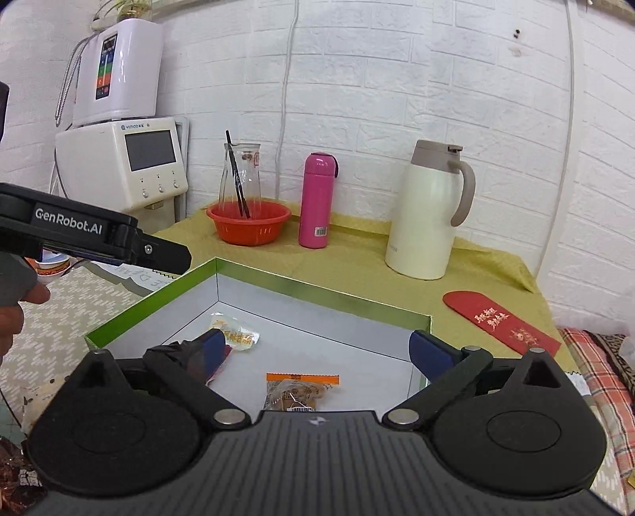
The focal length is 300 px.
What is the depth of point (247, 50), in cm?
60.1
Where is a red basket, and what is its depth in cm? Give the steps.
Pixel: (239, 232)
Opposite edges: (215, 225), (284, 221)
Size in the image = sqrt((284 - 215)**2 + (225 - 221)**2) = 69 px
Physical size ~ 14.4 cm
Depth = focal length * physical size / size in the image = 300 * 14.4 / 69 = 62.6 cm
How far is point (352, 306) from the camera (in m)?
0.324
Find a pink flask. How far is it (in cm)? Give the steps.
Pixel: (320, 167)
Opposite edges: (313, 248), (322, 153)
Size in the image = sqrt((322 - 313)**2 + (248 - 153)**2) = 95 px
Physical size ~ 20.0 cm
Depth = focal length * physical size / size in the image = 300 * 20.0 / 95 = 63.2 cm
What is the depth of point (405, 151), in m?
0.591
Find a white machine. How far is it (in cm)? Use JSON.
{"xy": [124, 165], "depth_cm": 55.9}
